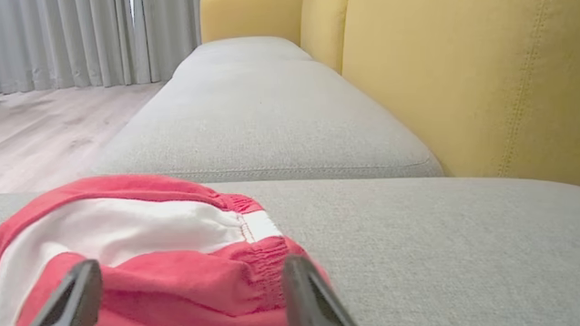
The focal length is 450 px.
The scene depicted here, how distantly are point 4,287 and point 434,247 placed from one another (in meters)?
0.296

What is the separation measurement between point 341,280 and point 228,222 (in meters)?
0.116

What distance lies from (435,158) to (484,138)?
7.3 cm

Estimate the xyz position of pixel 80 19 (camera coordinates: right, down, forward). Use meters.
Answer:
(-1.672, -1.173, 3.550)

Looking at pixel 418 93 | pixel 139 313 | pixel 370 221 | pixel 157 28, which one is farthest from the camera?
pixel 157 28

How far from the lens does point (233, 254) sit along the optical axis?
0.202m

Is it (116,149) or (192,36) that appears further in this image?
(192,36)

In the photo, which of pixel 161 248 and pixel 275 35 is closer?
pixel 161 248

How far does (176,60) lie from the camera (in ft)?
12.206

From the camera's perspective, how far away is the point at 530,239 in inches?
15.00

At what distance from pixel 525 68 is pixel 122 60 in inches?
139.78

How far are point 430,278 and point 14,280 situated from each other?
0.843 ft

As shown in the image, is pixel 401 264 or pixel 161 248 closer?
pixel 161 248

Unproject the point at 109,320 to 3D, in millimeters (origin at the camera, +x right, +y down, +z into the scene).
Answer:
(-68, 60, 157)

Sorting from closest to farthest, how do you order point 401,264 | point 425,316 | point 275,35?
point 425,316, point 401,264, point 275,35

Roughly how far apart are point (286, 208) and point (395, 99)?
689 mm

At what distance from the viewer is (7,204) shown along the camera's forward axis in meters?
0.429

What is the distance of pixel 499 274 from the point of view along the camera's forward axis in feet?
1.067

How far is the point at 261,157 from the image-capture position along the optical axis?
2.236ft

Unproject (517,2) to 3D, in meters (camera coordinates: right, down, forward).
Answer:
(0.265, -0.187, 0.638)

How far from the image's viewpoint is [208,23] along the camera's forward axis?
2.850 m

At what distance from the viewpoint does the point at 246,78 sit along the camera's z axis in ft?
3.992

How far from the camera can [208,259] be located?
0.627 ft
